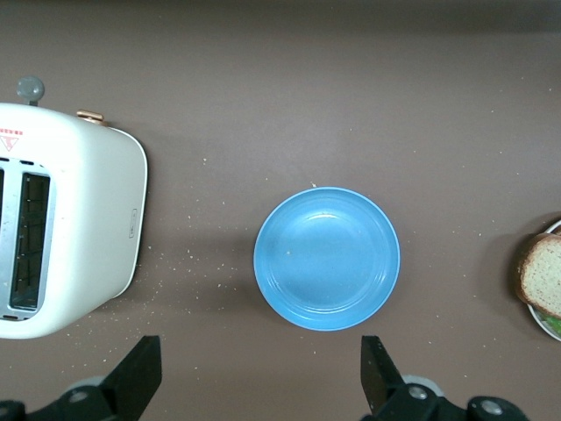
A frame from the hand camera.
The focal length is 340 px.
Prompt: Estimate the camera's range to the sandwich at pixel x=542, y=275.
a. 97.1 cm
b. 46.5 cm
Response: b. 46.5 cm

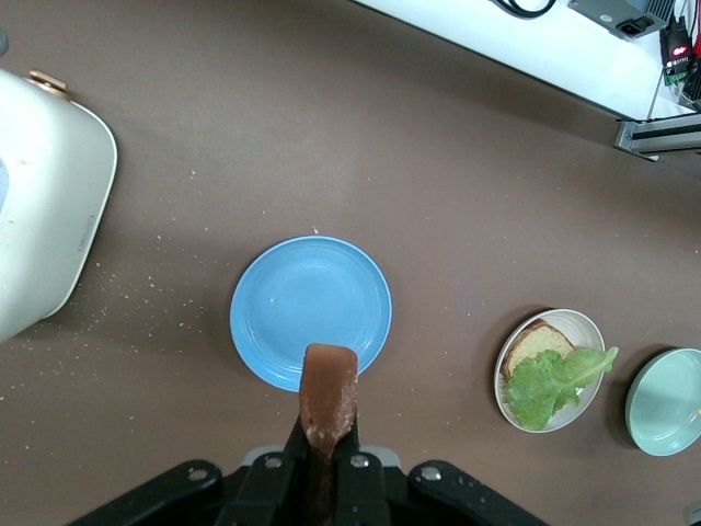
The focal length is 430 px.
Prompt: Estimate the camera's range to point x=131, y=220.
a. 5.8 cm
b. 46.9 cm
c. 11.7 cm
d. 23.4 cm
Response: b. 46.9 cm

